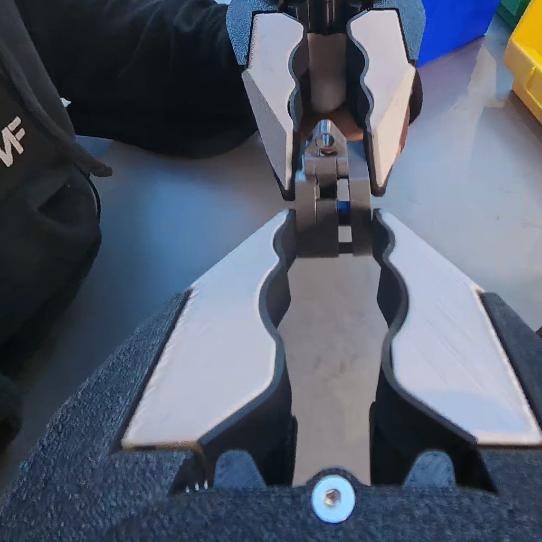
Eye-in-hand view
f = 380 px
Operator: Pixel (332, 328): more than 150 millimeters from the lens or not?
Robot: yes
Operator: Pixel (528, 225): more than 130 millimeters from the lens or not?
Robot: yes
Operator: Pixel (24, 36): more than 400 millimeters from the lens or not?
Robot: no
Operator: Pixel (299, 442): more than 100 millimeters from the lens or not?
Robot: yes
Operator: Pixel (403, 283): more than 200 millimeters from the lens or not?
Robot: no
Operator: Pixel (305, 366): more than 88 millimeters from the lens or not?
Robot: yes
